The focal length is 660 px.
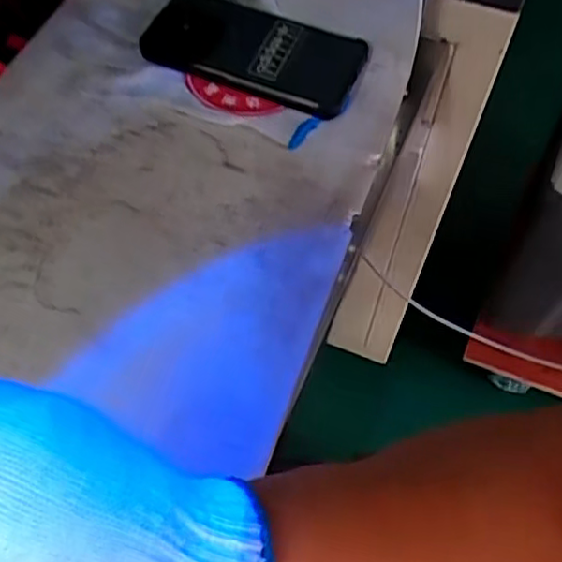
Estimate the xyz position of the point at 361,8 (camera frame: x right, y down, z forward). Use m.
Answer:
(0.060, -0.204, 0.497)

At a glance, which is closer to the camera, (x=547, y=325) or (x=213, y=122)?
(x=213, y=122)

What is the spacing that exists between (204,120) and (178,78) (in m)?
0.05

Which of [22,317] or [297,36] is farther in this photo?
[297,36]

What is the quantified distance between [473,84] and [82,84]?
1.138 feet

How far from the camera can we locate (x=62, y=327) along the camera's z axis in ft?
1.34

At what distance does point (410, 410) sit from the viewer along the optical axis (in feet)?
3.68

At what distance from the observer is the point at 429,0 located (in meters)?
0.53

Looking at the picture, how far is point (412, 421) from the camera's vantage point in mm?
1125

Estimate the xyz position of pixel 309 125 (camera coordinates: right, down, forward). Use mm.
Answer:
(21, -115, 490)

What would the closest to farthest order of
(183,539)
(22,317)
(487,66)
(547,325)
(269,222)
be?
(183,539)
(22,317)
(269,222)
(487,66)
(547,325)

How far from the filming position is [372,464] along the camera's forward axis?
29.0 centimetres

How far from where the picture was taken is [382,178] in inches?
19.19

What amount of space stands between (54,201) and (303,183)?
0.17 metres

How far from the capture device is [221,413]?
382 millimetres

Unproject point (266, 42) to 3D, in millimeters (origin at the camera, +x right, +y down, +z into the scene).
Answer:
(-11, -184, 513)

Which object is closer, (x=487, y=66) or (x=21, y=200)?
(x=21, y=200)

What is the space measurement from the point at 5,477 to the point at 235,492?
0.261 feet

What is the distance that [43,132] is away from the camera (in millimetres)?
482

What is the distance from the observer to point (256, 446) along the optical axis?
37.4 centimetres

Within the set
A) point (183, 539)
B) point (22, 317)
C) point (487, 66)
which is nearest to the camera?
point (183, 539)

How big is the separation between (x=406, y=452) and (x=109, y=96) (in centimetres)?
34.6

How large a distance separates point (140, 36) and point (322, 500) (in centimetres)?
41.0
